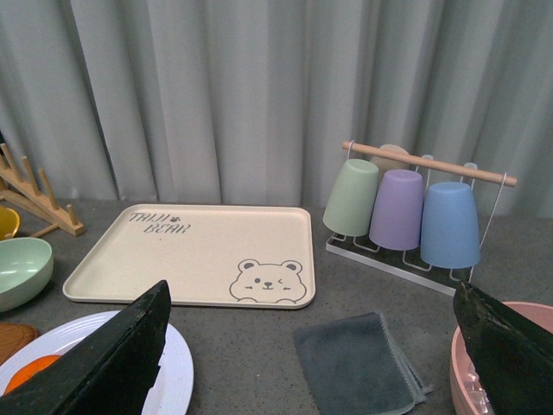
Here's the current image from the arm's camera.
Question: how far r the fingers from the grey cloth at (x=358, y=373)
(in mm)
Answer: 340 millimetres

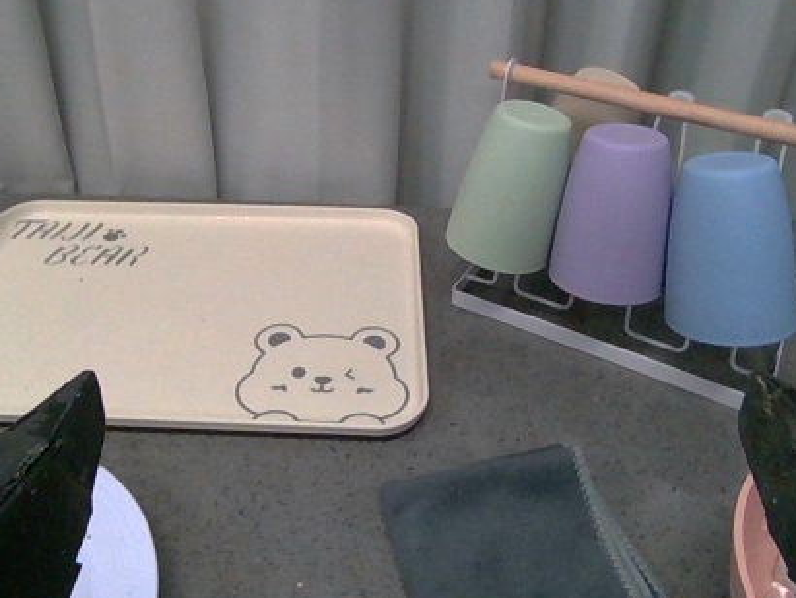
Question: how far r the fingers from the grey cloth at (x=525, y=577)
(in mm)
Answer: 342 millimetres

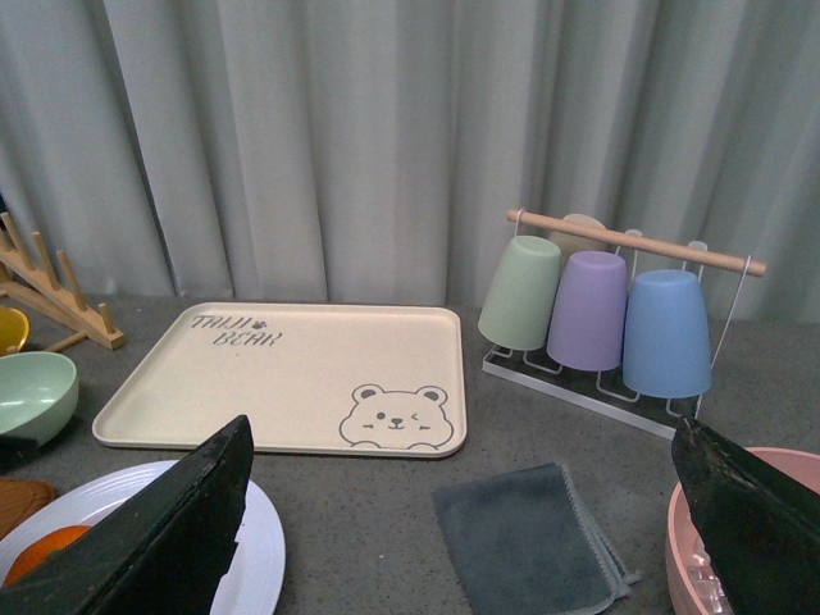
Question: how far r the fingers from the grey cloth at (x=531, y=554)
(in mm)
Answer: 340 millimetres

